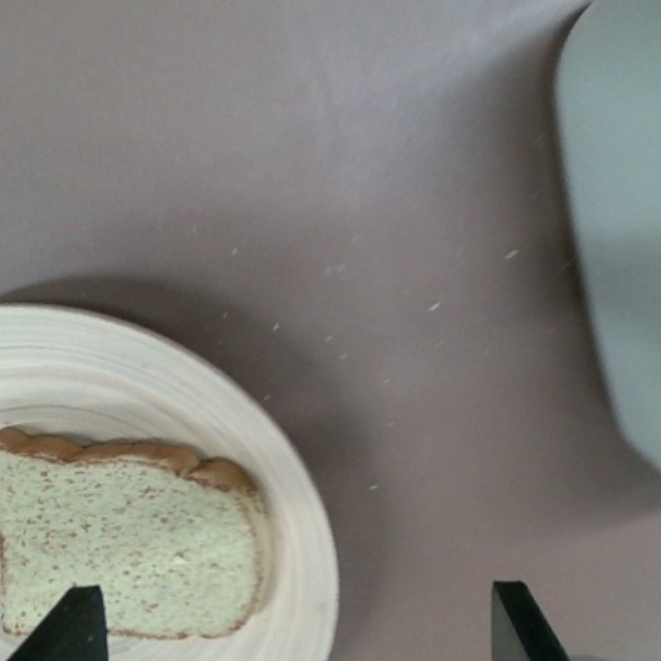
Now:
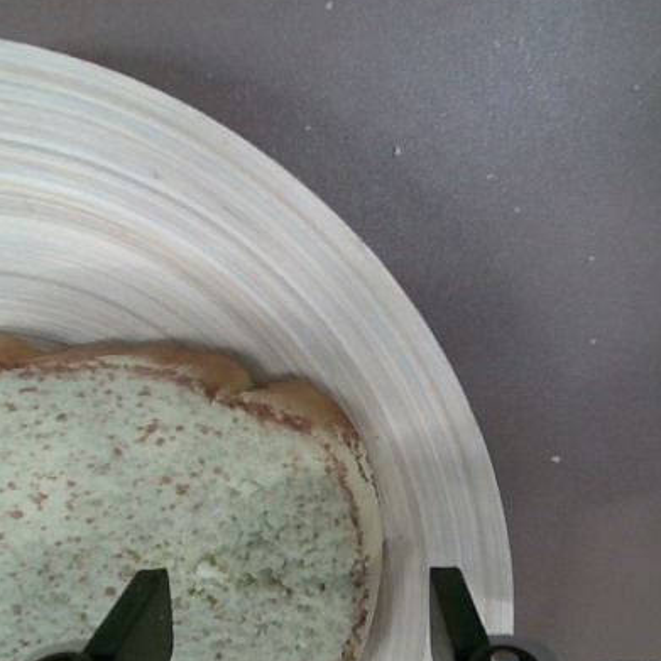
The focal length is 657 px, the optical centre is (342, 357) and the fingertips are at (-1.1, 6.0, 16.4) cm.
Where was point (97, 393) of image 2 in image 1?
[117, 473]
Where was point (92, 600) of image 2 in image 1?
[116, 578]
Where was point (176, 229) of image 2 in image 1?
[155, 388]
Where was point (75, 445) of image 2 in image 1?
[105, 499]
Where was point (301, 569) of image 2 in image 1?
[227, 557]
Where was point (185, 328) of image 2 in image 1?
[160, 433]
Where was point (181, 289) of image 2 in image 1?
[158, 414]
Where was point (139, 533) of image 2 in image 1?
[141, 542]
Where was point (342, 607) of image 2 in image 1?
[250, 576]
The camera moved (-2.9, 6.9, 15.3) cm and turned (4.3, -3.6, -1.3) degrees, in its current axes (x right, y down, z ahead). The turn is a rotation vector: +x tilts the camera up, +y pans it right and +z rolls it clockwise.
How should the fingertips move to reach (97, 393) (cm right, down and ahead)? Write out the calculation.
Match in image 1: (117, 473)
Lens distortion: small
Without the rotation = (117, 473) rotated by (-4.3, 3.6, 1.3) degrees = (156, 517)
Parallax in y = 517 - 393 = 124 px
Pixels from centre = 517 - 357 = 160 px
Depth = (focal length · move down - pixels from centre · move ahead) / parallax = (657 · 6.9 - 160 · 15.3) / 124 = (4533.3 - 2448) / 124 = 2085.3 / 124 = 16.8 cm
Right of the camera = (x - centre x) · depth / focal length = (97 - 342) · 16.8 / 657 = -6.3 cm
Down from the camera = (y - centre y) · depth / focal length = (393 - 357) · 16.8 / 657 = 0.9 cm
Offset = (right, down, depth) - fingertips = (-6.3, 0.9, 16.8) - (-1.1, 6.0, 16.4) = (-5.2, -5.1, 0.4) cm
Is that point where the fingertips would close? no
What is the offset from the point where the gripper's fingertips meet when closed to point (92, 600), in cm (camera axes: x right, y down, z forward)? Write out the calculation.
Match in image 1: (116, 578)
Lens distortion: small
Without the rotation = (116, 578) rotated by (-4.3, 3.6, 1.3) degrees = (150, 625)
Parallax in x = 150 - 92 = 58 px
Pixels from centre = 150 - 342 = -192 px
Depth = (focal length · move right - pixels from centre · move ahead) / parallax = (657 · (-2.9) - (-192) · 15.3) / 58 = (-1905.3 - (-2937.6)) / 58 = 1032.3 / 58 = 17.8 cm
Right of the camera = (x - centre x) · depth / focal length = (92 - 342) · 17.8 / 657 = -6.8 cm
Down from the camera = (y - centre y) · depth / focal length = (600 - 357) · 17.8 / 657 = 6.6 cm
Offset = (right, down, depth) - fingertips = (-6.8, 6.6, 17.8) - (-1.1, 6.0, 16.4) = (-5.7, 0.6, 1.4) cm
Is that point where the fingertips would close? no
